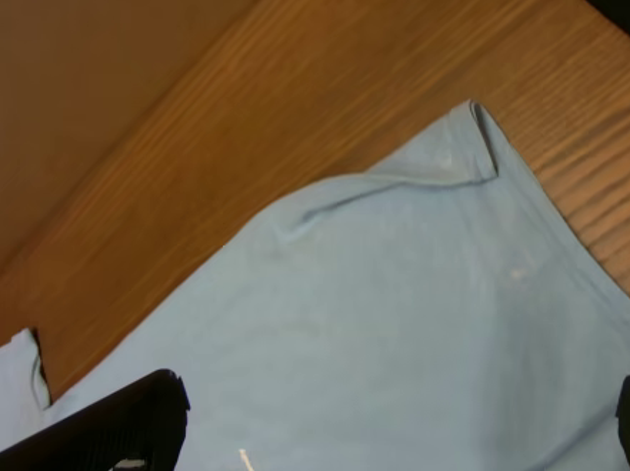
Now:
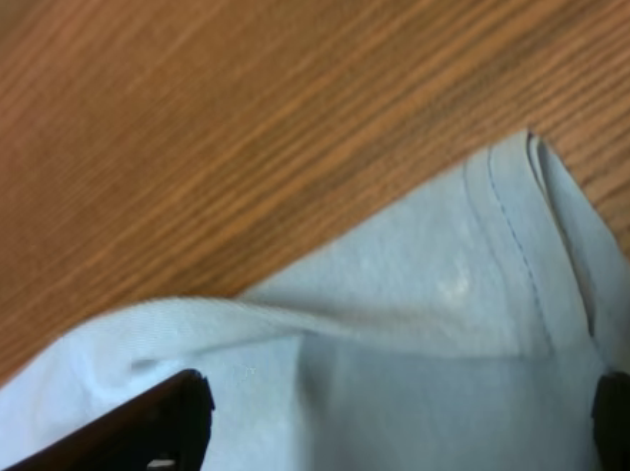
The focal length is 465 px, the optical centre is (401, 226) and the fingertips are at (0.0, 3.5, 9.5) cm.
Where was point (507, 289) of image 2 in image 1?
[466, 160]
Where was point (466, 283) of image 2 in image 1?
[451, 159]
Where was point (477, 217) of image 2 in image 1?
[453, 135]
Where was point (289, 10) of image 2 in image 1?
[357, 52]
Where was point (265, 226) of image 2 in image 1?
[353, 152]
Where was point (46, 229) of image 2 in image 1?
[232, 169]
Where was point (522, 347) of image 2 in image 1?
[471, 179]
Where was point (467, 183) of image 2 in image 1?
[448, 122]
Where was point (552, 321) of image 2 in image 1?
[482, 169]
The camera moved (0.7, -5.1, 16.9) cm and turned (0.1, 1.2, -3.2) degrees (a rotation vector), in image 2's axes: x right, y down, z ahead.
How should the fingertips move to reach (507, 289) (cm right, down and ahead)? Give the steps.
Match in image 1: (466, 160)
Lens distortion: small
Corrected for the turn = (466, 160) rotated by (-0.1, -1.2, 3.2) degrees = (460, 164)
Parallax in y = 164 − 289 = -125 px
Pixels from centre = 164 − 226 = -62 px
Depth = (focal length × move down − pixels from centre × move ahead) / parallax = (465 × (-5.1) − (-62) × 16.9) / (-125) = (-2371.5 − (-1047.8)) / (-125) = -1323.7 / (-125) = 10.6 cm
Right of the camera = (x − centre x) × depth / focal length = (507 − 401) × 10.6 / 465 = 2.4 cm
Down from the camera = (y − centre y) × depth / focal length = (289 − 226) × 10.6 / 465 = 1.4 cm
Offset = (right, down, depth) − fingertips = (2.4, 1.4, 10.6) − (0.0, 3.5, 9.5) = (2.4, -2.1, 1.1) cm
If I closed now, would that point be between the fingertips? no
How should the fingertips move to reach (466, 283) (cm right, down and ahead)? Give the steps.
Match in image 1: (451, 159)
Lens distortion: small
Corrected for the turn = (451, 159) rotated by (-0.1, -1.2, 3.2) degrees = (445, 163)
Parallax in y = 163 − 283 = -120 px
Pixels from centre = 163 − 226 = -63 px
Depth = (focal length × move down − pixels from centre × move ahead) / parallax = (465 × (-5.1) − (-63) × 16.9) / (-120) = (-2371.5 − (-1064.7)) / (-120) = -1306.8 / (-120) = 10.9 cm
Right of the camera = (x − centre x) × depth / focal length = (466 − 401) × 10.9 / 465 = 1.5 cm
Down from the camera = (y − centre y) × depth / focal length = (283 − 226) × 10.9 / 465 = 1.3 cm
Offset = (right, down, depth) − fingertips = (1.5, 1.3, 10.9) − (0.0, 3.5, 9.5) = (1.5, -2.2, 1.4) cm
If I closed now, would that point be between the fingertips? no
